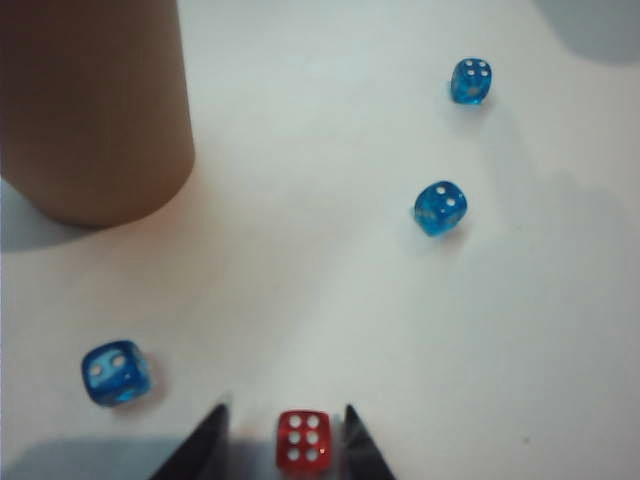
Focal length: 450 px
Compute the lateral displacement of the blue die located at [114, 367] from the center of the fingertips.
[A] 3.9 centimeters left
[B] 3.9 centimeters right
[A] 3.9 centimeters left
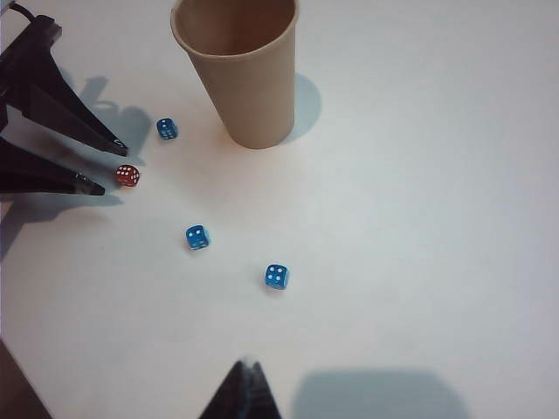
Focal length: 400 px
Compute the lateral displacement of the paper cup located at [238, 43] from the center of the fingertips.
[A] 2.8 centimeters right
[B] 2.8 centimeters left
[B] 2.8 centimeters left
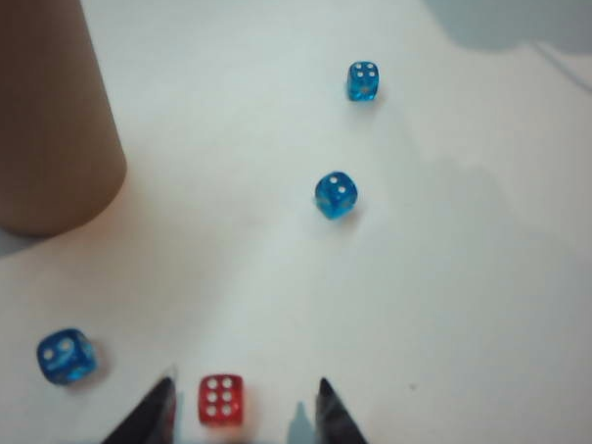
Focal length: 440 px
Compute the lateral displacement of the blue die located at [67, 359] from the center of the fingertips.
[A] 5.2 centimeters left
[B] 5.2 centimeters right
[A] 5.2 centimeters left
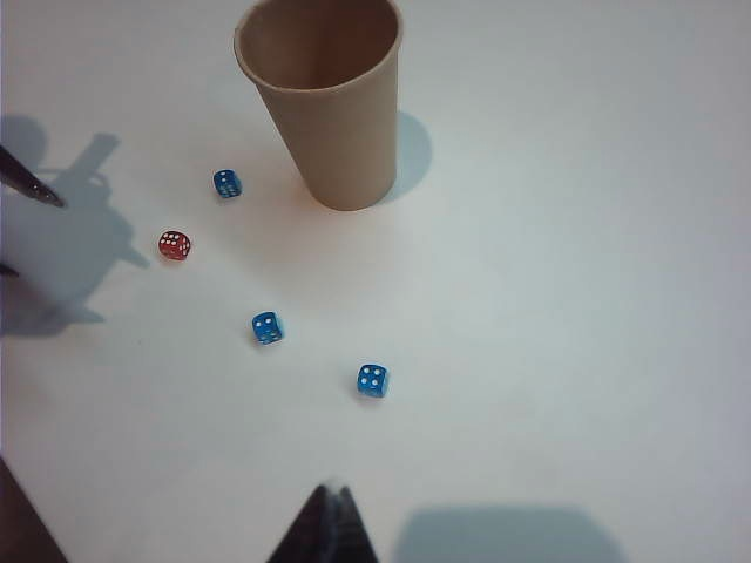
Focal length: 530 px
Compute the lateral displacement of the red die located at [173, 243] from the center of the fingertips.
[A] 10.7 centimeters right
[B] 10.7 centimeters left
[B] 10.7 centimeters left
